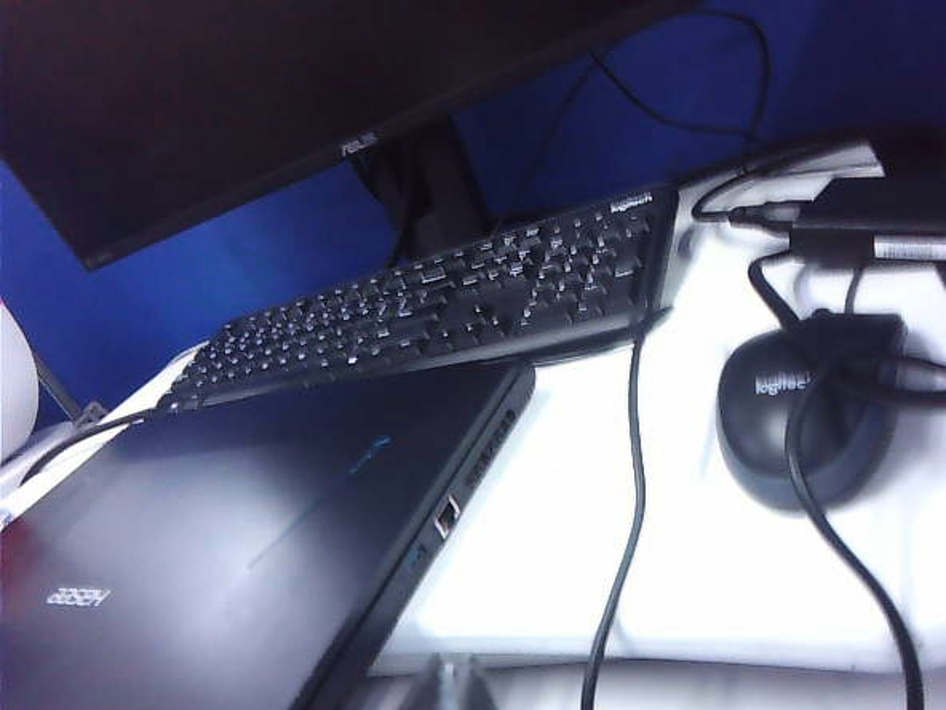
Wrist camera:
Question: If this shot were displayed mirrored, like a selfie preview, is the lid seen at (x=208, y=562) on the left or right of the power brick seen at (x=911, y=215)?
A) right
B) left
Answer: A

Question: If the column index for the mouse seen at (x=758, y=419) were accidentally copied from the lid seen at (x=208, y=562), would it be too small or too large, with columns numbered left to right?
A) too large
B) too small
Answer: B

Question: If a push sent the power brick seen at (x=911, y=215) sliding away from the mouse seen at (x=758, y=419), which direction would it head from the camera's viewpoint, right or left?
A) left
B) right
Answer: B

